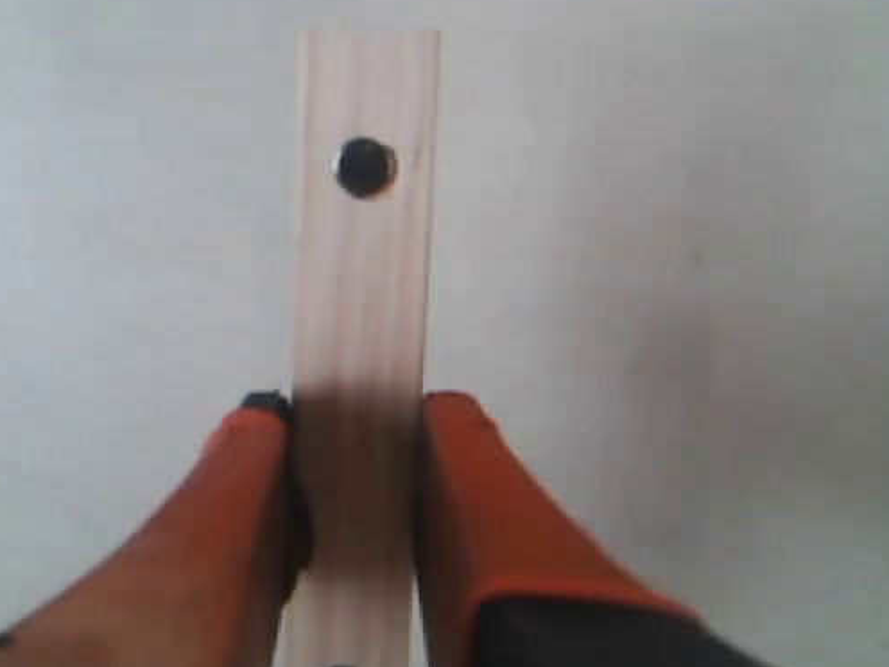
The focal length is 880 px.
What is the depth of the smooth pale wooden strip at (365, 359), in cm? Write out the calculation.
Actual size ≈ 1.5 cm
Edge pixels: (295, 357), (422, 362)
Apparent size = √((422 − 295)² + (362 − 357)²) = 127 px
Depth = focal length × actual size ÷ apparent size = 880 × 1.5 ÷ 127 = 10.4 cm
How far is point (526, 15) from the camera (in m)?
0.168
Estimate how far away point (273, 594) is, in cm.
7.1
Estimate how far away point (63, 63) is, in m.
0.177
